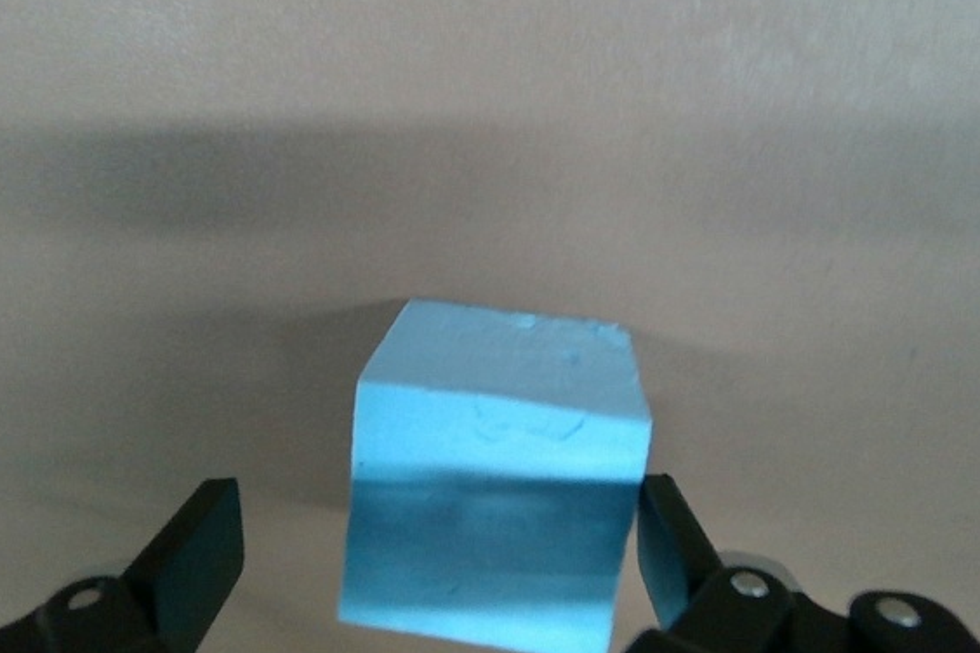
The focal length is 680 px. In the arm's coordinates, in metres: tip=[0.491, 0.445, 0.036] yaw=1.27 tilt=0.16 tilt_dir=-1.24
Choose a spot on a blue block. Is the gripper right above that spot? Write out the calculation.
Blue block: pixel (497, 494)
Going straight down, the gripper lands at: (439, 488)
Gap right in the picture ≈ 0.016 m
Gap up in the picture ≈ 0.015 m
Picture right, in the arm's axes = (cos(yaw), sin(yaw)) = (cos(1.27), sin(1.27)) = (0.296, 0.955)
Picture up, in the arm's axes = (-sin(yaw), cos(yaw)) = (-0.955, 0.296)
Move = gap right × picture right + gap up × picture up = 0.016 × (0.296, 0.955) + 0.015 × (-0.955, 0.296) = (-0.010, 0.020) m
New position = tip + move = (0.491, 0.445) + (-0.010, 0.020) = (0.481, 0.465) m
Length of the move = √((-0.010)² + 0.020²) = 0.022 m
Lined up (within 0.02 m)? 0.022 ≥ 0.02, so no
